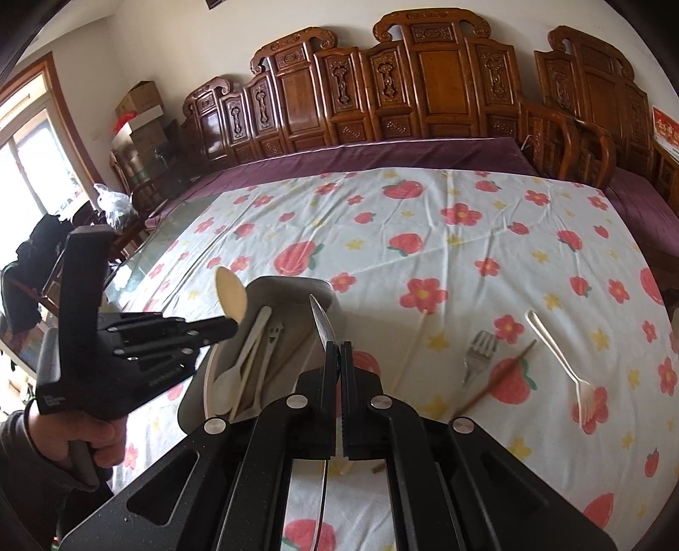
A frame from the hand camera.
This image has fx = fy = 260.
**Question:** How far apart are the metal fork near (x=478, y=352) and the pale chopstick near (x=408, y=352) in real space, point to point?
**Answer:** Approximately 7.4 cm.

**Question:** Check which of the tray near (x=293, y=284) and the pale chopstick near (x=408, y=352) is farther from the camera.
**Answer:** The tray is deeper.

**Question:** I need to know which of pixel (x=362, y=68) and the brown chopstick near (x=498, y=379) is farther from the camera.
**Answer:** I think pixel (x=362, y=68).

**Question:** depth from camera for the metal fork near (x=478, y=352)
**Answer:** Approximately 23.2 cm.

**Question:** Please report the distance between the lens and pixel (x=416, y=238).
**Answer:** About 36.9 cm from the camera.

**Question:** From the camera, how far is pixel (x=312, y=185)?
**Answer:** About 59.0 cm from the camera.

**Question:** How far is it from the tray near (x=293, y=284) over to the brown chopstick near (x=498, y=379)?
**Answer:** About 24.7 cm apart.

